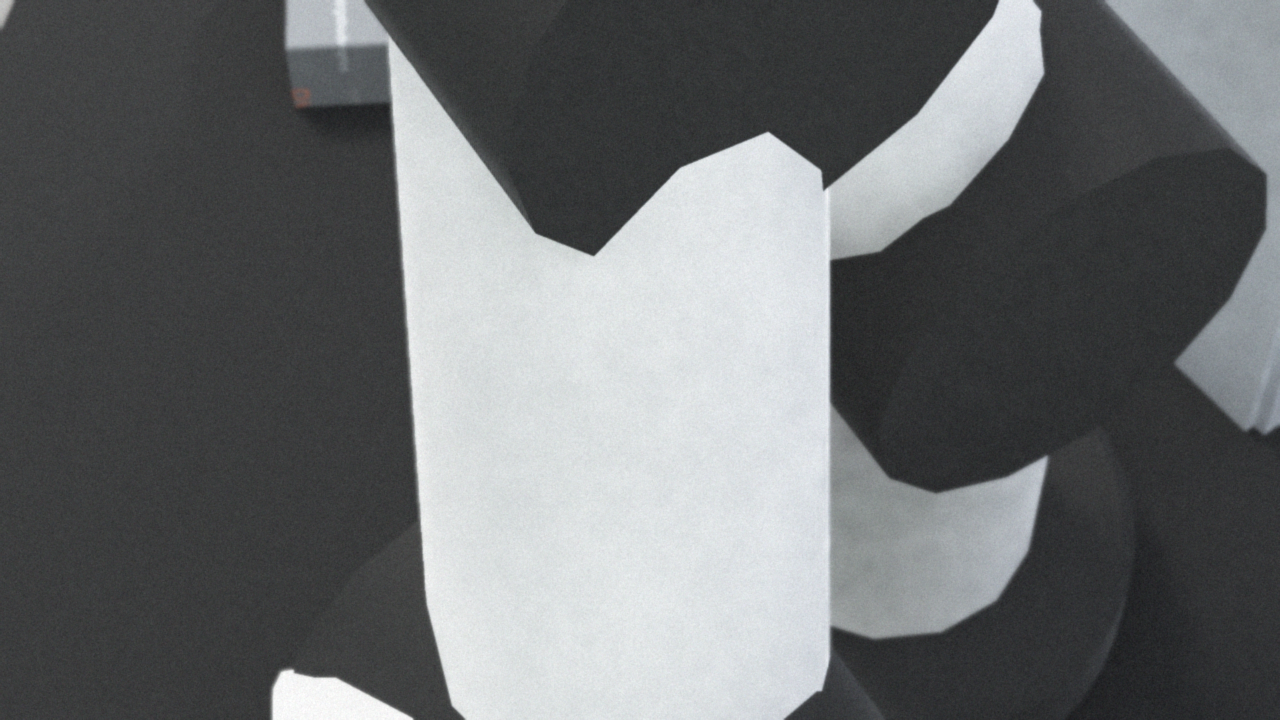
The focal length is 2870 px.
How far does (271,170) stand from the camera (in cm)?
91.6

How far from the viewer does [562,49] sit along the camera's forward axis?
1.523ft

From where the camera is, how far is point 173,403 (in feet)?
2.839

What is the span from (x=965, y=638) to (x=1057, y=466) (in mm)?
63

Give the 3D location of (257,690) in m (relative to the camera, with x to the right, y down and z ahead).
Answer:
(-0.108, 0.093, 0.810)

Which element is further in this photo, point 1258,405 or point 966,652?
point 1258,405

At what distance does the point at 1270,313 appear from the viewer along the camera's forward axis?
81.4 cm

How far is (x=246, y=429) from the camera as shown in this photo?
2.821ft

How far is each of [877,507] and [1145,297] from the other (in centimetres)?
10.5

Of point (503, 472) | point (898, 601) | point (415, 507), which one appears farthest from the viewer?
point (415, 507)

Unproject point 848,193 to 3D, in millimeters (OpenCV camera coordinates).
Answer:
(43, -34, 588)

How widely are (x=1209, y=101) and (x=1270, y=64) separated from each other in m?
0.034

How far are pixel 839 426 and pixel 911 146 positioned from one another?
134 millimetres

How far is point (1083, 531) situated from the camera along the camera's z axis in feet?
2.618

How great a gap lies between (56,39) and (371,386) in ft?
0.583

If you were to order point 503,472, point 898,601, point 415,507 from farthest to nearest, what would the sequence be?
point 415,507
point 898,601
point 503,472

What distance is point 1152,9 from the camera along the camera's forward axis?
0.785 meters

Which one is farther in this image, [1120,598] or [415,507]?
[415,507]

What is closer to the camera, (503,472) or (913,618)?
(503,472)

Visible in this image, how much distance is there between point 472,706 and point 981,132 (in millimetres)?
158

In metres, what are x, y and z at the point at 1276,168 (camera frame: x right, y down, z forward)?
(0.172, -0.052, 0.774)

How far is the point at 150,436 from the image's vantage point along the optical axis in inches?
33.80

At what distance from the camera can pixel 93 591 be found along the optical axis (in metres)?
0.828
